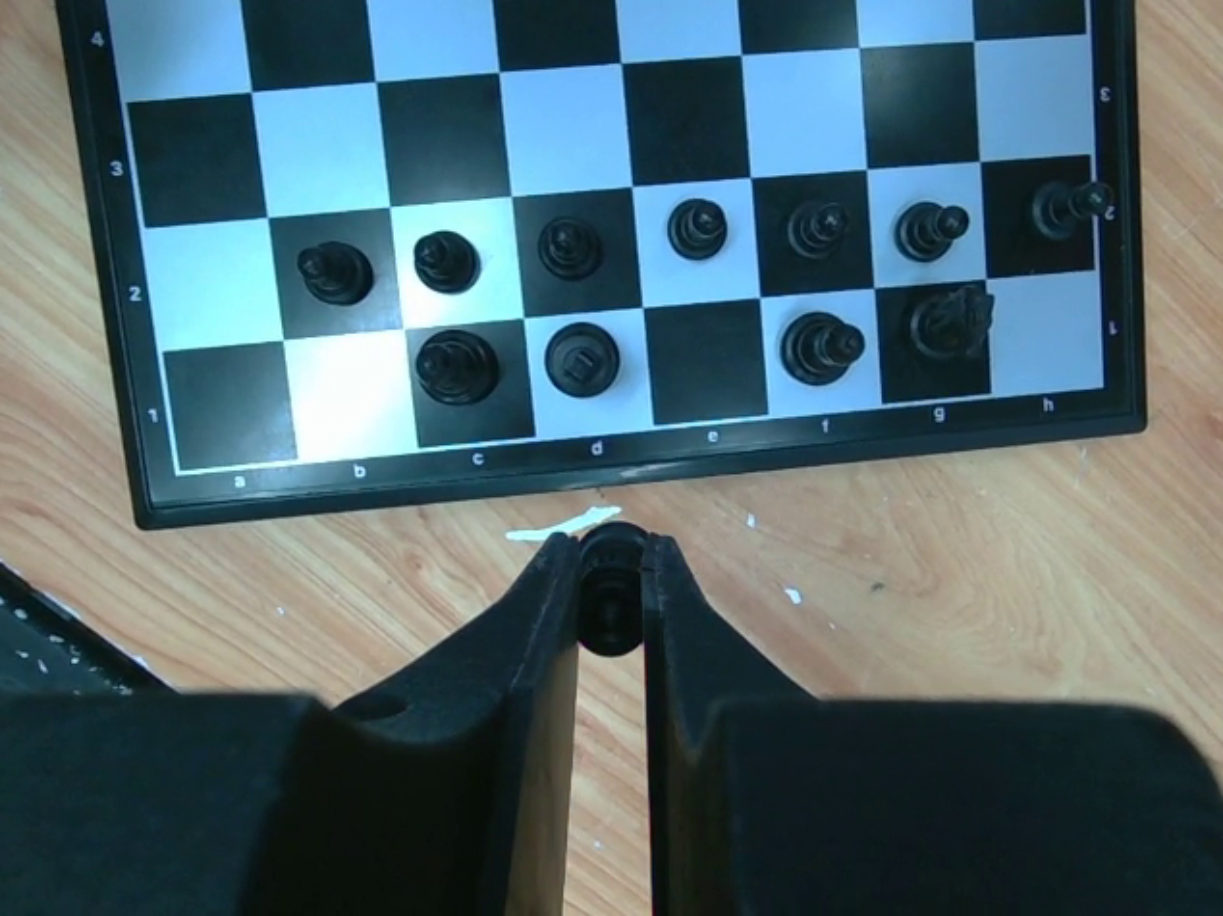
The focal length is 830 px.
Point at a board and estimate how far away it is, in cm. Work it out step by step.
Pixel: (706, 359)
Opposite edges: (98, 259), (1137, 223)
Span in the image = sqrt((1137 - 98)^2 + (259 - 223)^2) = 1040 px
Real span: about 27.5 cm
Distance = focal length * real span / span in the image = 830 * 27.5 / 1040 = 21.9 cm
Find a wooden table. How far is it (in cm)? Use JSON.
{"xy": [1034, 627], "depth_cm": 25.3}
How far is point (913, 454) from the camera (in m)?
0.23
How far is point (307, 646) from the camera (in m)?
0.24
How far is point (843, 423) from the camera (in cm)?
22.6
